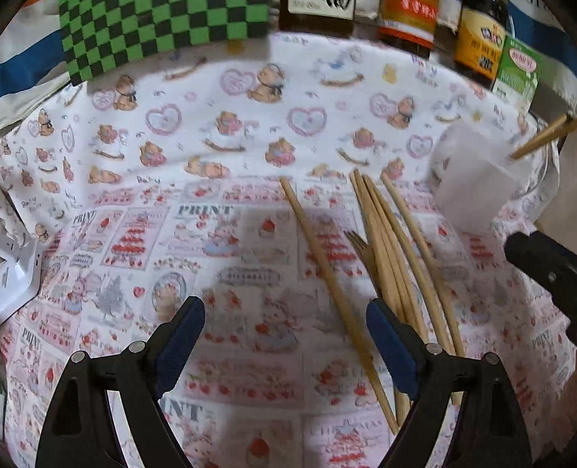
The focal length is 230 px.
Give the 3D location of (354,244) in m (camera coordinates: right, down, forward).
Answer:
(0.055, 0.008, 0.187)

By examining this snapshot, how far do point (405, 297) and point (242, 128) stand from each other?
19.8cm

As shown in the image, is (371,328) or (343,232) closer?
(371,328)

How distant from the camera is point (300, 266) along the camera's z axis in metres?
0.171

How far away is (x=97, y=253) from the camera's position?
6.47 inches

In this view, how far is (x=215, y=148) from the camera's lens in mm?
208

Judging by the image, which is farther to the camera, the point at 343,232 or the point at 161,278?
the point at 343,232

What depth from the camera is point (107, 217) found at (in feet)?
0.638

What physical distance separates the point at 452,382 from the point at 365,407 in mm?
79

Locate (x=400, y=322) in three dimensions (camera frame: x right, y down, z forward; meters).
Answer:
(0.049, 0.038, 0.087)

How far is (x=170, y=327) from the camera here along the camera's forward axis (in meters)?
0.081

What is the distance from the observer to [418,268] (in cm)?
16.9

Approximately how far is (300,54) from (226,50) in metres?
0.059

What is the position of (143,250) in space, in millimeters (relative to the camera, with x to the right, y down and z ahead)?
(-125, 14, 171)

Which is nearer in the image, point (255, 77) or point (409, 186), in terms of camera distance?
point (255, 77)

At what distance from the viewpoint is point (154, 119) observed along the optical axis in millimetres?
170

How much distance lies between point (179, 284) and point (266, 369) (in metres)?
0.086

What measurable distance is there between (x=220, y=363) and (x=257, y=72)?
0.703 ft

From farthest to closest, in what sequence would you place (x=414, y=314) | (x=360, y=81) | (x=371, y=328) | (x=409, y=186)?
(x=409, y=186), (x=360, y=81), (x=414, y=314), (x=371, y=328)

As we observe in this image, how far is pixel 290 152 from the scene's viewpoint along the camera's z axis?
22.2 cm

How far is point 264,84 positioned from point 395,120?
0.431ft

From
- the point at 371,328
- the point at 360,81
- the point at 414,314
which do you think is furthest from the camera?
the point at 360,81

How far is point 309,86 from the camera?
0.169 metres
